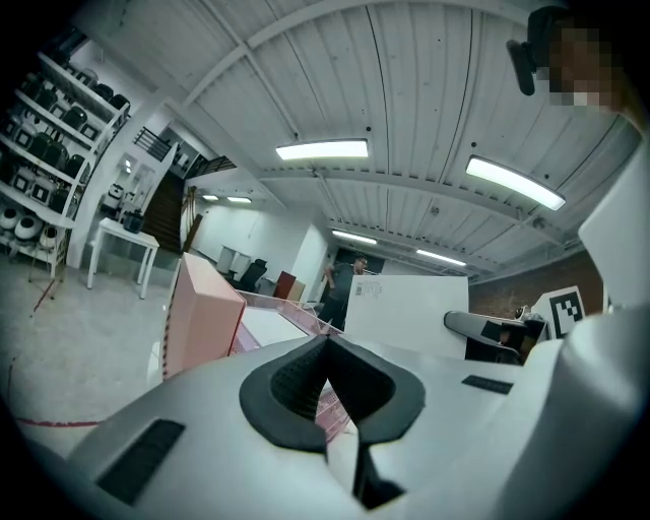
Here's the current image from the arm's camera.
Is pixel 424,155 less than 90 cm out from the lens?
no

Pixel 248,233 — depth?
In this image, the depth of pixel 248,233 is roughly 413 cm.

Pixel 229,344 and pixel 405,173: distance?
The 3D distance between pixel 229,344 and pixel 405,173 comes to 244 cm.

